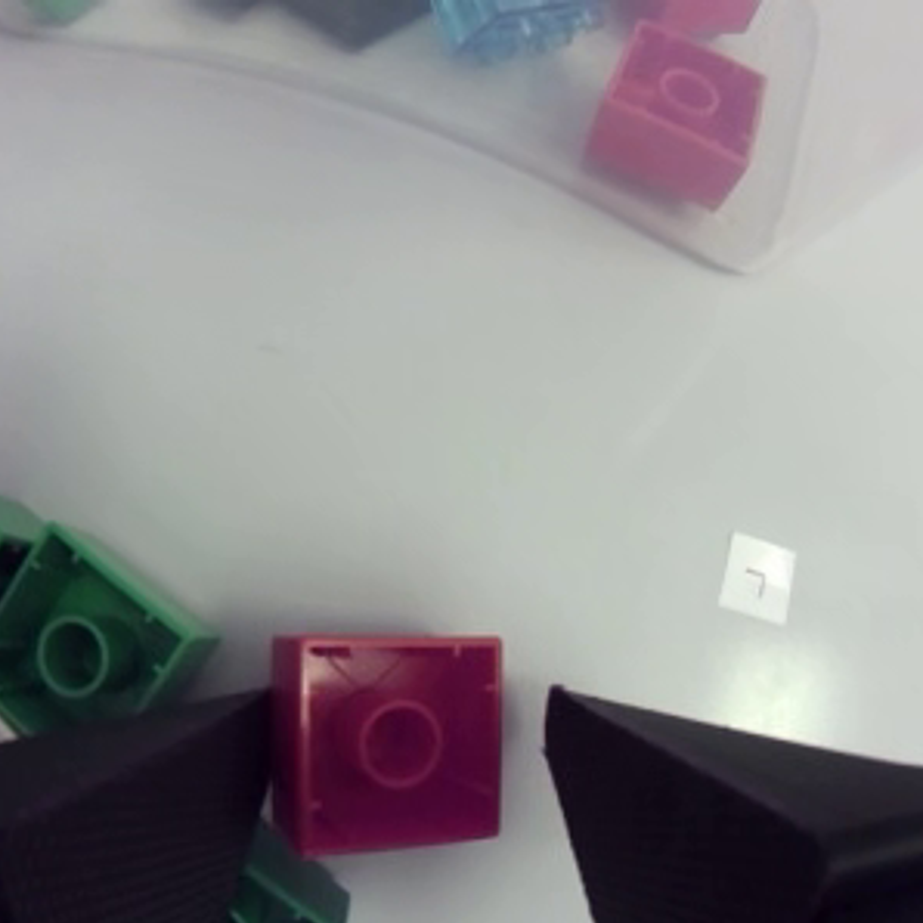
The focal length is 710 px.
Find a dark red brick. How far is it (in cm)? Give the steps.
Position in the image: (385, 738)
Edge pixels: (277, 746), (500, 746)
Size in pixels = 500 - 277 = 223 px
Physical size ≈ 3.6 cm
Depth = focal length · physical size / size in pixels = 710 · 3.6 / 223 = 11.5 cm
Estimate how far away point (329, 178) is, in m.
0.139
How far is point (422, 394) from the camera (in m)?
0.132
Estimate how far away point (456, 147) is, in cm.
14.1
